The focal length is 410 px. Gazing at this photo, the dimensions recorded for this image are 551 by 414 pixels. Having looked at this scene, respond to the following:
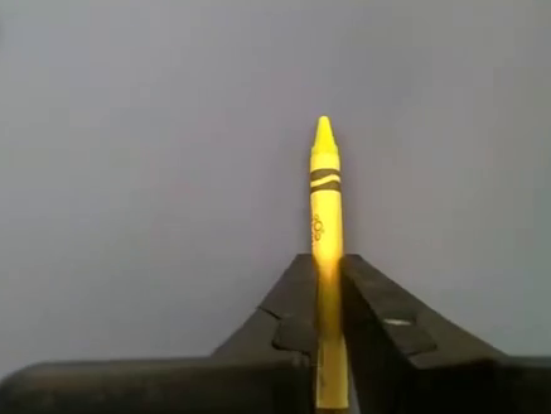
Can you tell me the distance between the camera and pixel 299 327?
6.7 centimetres

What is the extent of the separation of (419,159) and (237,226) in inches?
2.32

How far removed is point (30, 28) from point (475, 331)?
0.510 ft

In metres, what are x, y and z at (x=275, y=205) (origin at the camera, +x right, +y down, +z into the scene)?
(0.000, 0.000, 0.115)

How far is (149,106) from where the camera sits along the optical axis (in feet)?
0.396

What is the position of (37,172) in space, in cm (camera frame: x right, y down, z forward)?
(-6.3, -0.9, 11.1)

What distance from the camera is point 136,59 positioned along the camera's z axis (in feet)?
0.410

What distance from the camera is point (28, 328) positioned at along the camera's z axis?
99 mm

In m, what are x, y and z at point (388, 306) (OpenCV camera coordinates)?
(0.021, 0.018, 0.075)

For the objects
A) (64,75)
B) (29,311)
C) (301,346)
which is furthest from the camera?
(64,75)

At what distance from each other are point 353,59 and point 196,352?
10.0 centimetres

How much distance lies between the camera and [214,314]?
0.104 metres

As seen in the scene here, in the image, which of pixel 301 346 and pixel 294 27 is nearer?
pixel 301 346

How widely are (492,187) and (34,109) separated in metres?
0.136

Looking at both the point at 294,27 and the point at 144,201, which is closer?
the point at 144,201

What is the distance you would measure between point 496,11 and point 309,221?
108 mm

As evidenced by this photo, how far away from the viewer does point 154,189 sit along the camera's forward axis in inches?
4.45

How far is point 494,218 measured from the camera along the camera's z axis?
0.121 m

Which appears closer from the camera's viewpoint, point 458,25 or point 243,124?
point 243,124

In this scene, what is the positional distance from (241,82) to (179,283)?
0.063 metres

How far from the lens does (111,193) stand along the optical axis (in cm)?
11.1

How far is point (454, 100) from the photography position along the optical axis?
0.132 metres

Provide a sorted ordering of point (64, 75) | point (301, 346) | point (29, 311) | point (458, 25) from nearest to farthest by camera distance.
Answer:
point (301, 346) → point (29, 311) → point (64, 75) → point (458, 25)
